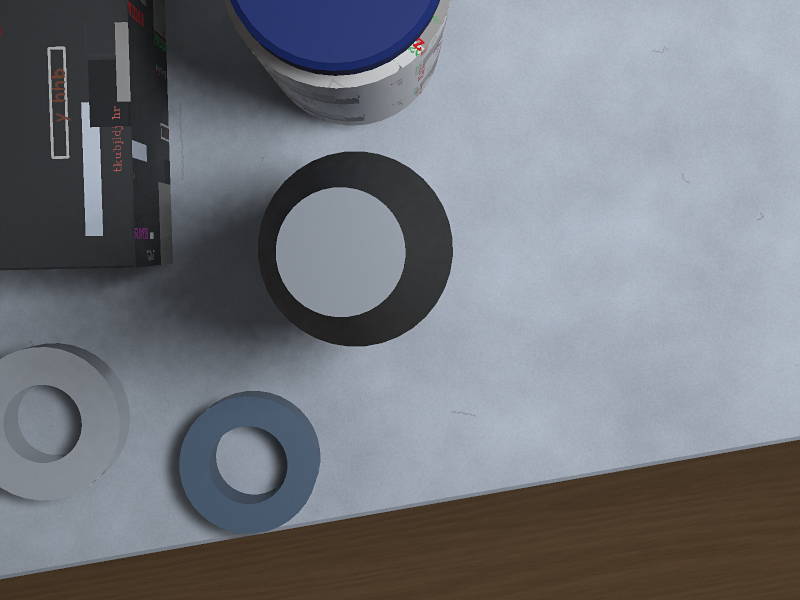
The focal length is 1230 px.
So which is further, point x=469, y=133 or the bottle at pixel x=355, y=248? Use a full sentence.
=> Between the bottle at pixel x=355, y=248 and point x=469, y=133, the one that lies farther from the camera is point x=469, y=133.
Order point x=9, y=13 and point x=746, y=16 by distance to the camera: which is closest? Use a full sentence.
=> In the comparison between point x=9, y=13 and point x=746, y=16, the closer to the camera is point x=9, y=13.
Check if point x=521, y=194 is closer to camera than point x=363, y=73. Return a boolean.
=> false
